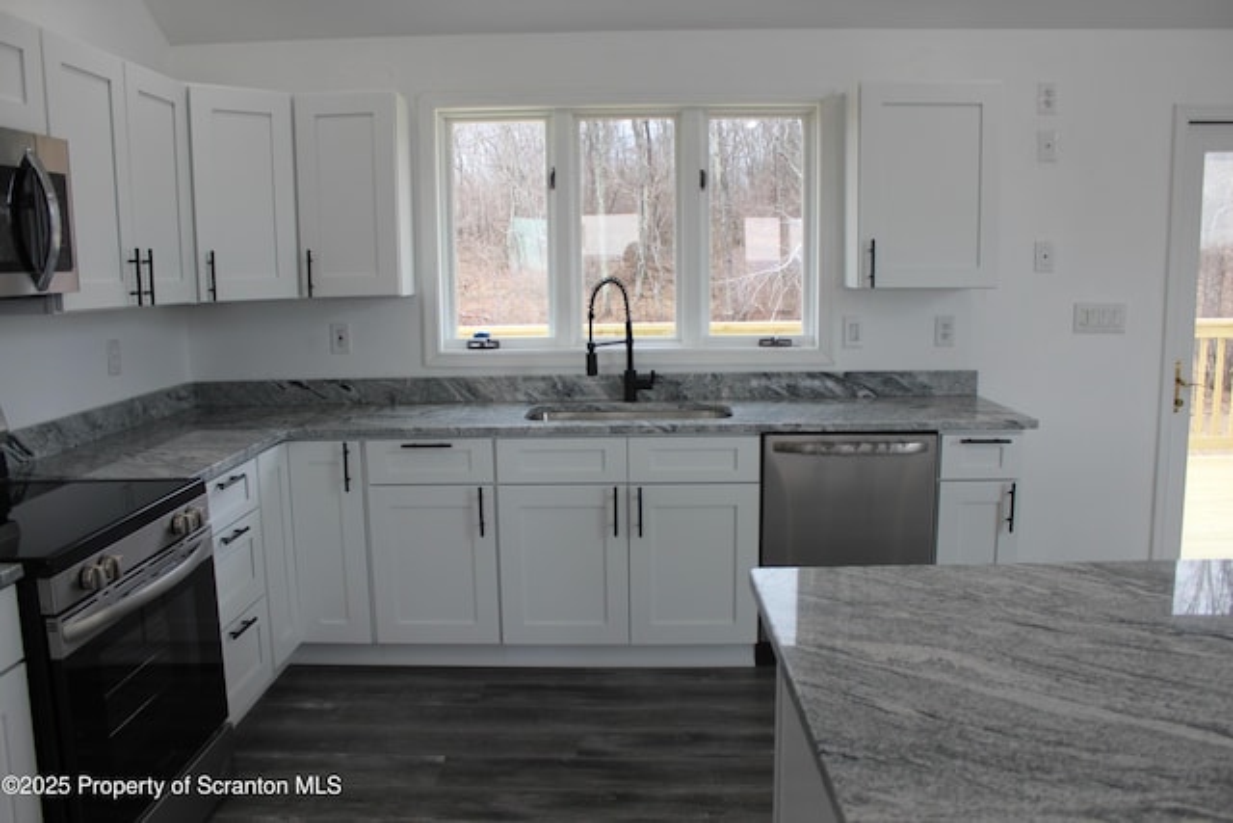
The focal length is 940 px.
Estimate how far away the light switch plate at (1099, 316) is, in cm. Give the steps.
Edge pixels: (1072, 318), (1125, 319)
Physical size ≈ 20.5 cm
Size in the image = √((1125 - 1072)² + (319 - 318)²) = 53 px
Distance from the camera = focal length × physical size / size in the image = 940 × 20.5 / 53 = 363.6 cm
